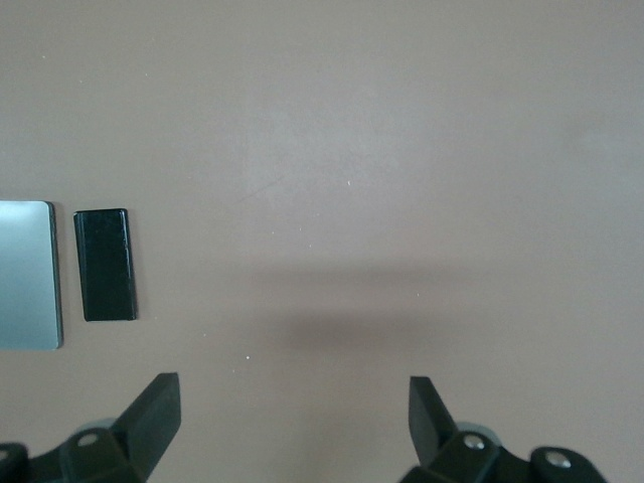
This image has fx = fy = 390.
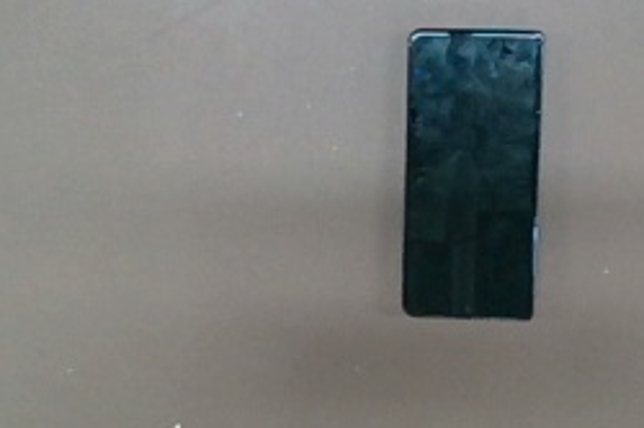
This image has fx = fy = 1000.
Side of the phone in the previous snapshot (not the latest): left.
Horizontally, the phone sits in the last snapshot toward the right.
